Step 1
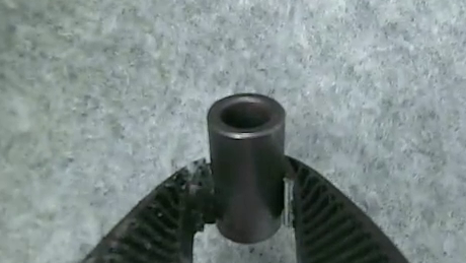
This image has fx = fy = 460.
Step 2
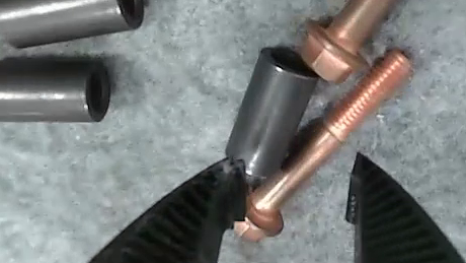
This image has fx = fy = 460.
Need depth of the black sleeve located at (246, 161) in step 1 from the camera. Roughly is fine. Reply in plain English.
From where the picture was taken, the black sleeve located at (246, 161) in step 1 is about 11 cm away.

